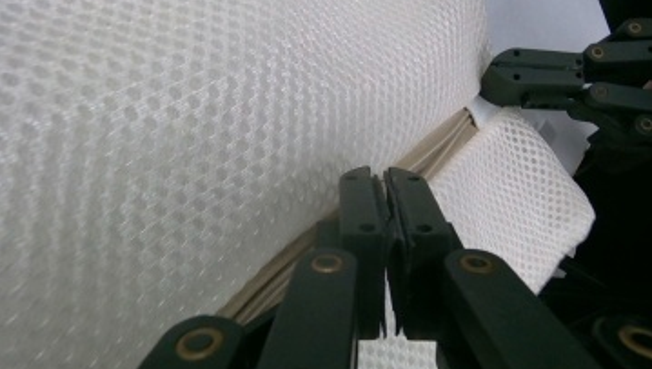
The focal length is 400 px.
Seen from the camera, the point at 464,79 lies at a depth of 0.168 meters.
The z-distance from the camera to the point at 111,117 is 0.094 meters.
When the point at 42,355 and the point at 326,275 are compared by distance to the camera, the closer is the point at 326,275.
